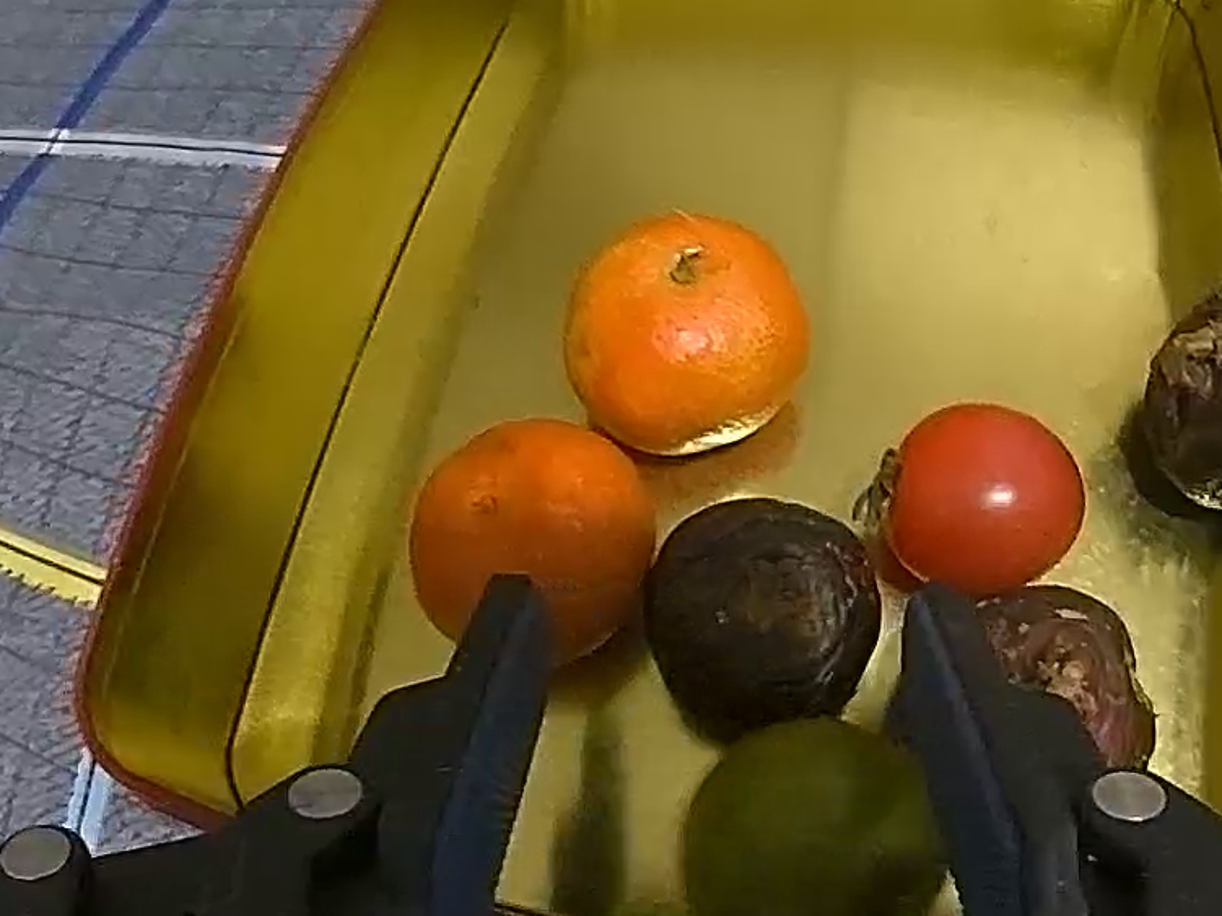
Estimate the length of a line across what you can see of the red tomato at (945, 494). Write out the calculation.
Physical size ≈ 3.3 cm
Edges: (871, 483), (1083, 516)
Size in pixels = √((1083 − 871)² + (516 − 483)²) = 215 px
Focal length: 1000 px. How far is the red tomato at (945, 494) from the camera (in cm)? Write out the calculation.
Distance = focal length × physical size ÷ size in pixels = 1000 × 3.3 ÷ 215 = 15.3 cm
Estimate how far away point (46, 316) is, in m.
0.20
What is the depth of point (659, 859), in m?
0.14
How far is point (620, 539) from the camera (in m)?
0.14
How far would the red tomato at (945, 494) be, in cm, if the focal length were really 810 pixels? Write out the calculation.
Distance = focal length × physical size ÷ size in pixels = 810 × 3.3 ÷ 215 = 12.4 cm
